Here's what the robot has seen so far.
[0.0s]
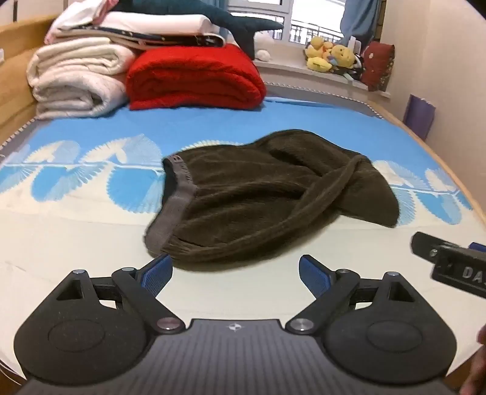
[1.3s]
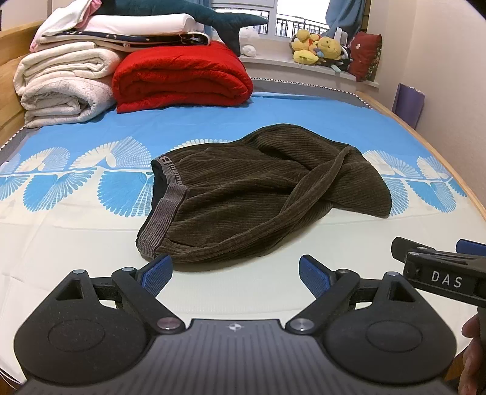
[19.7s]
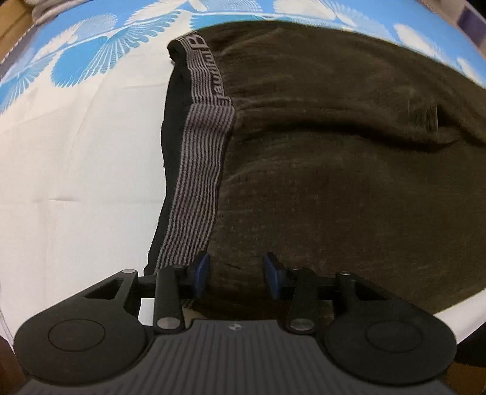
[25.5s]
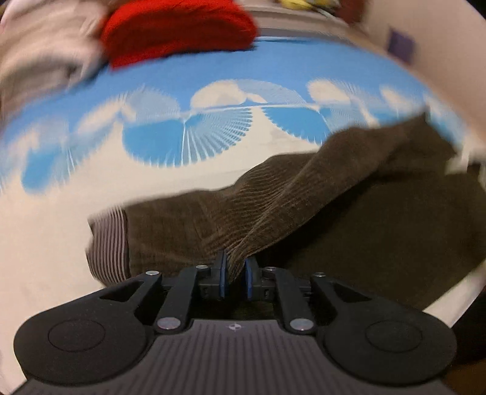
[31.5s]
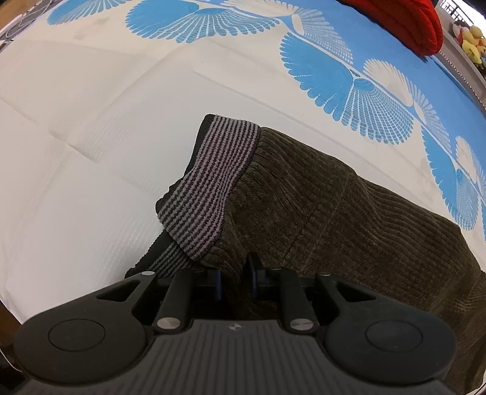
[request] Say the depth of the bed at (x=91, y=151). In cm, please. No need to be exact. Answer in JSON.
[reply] {"result_cm": 19}
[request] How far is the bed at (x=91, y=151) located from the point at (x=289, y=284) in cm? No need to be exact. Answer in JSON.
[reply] {"result_cm": 22}
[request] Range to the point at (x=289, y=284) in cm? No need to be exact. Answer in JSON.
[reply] {"result_cm": 9}
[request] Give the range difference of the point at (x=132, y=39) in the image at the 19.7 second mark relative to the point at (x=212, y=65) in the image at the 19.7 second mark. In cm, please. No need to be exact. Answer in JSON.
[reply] {"result_cm": 6}
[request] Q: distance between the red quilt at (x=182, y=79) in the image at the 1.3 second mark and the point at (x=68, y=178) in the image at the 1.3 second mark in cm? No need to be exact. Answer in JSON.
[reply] {"result_cm": 53}
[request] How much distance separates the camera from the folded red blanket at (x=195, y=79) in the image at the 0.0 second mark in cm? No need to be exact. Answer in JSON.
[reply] {"result_cm": 75}
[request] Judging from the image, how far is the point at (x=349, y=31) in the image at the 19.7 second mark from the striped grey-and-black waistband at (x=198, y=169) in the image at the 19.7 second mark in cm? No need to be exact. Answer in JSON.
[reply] {"result_cm": 37}
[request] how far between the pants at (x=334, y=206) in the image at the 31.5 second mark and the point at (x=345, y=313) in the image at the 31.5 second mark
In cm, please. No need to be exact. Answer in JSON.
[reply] {"result_cm": 12}
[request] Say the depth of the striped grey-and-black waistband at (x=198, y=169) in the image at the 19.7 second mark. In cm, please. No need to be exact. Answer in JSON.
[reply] {"result_cm": 17}
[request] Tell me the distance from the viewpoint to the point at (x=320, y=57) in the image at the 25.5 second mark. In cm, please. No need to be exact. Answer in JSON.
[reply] {"result_cm": 73}
